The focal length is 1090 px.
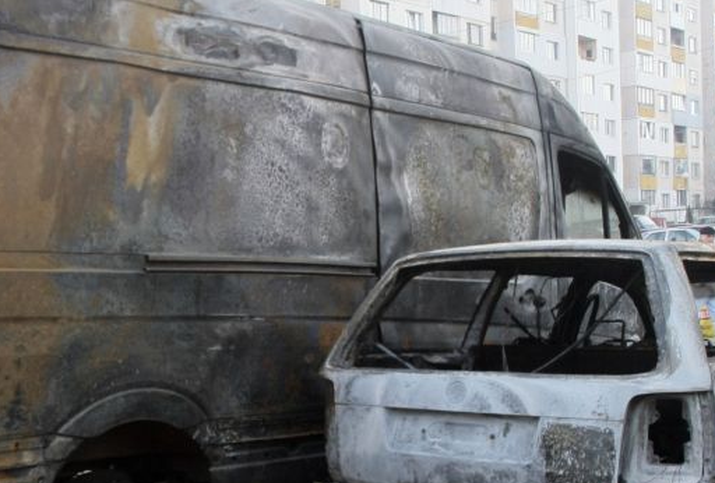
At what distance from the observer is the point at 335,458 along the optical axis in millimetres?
4747

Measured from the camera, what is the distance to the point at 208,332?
15.9ft

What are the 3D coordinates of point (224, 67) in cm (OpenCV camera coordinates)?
(-62, -79, 506)

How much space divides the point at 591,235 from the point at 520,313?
1835mm

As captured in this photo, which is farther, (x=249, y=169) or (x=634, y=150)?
(x=634, y=150)

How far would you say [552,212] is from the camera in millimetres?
7186

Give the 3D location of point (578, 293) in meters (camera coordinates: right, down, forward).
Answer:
(1.20, 0.29, 6.10)

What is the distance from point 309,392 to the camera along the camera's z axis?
532 cm

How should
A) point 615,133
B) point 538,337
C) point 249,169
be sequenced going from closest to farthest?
point 249,169 < point 538,337 < point 615,133

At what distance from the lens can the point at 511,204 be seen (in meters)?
6.85

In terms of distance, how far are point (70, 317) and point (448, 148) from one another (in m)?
2.81

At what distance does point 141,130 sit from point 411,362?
167 cm

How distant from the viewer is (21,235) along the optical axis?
4.15 m

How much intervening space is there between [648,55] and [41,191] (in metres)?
72.2

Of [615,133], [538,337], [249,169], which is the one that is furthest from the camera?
[615,133]

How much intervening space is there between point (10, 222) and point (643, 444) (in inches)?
99.0

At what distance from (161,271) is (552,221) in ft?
10.7

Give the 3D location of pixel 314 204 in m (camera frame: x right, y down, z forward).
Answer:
(-0.22, -0.18, 5.46)

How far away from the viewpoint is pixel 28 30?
14.0 feet

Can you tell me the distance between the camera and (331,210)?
5553 millimetres

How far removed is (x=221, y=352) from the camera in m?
4.88

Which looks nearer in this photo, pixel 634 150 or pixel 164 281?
pixel 164 281

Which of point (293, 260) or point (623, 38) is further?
point (623, 38)
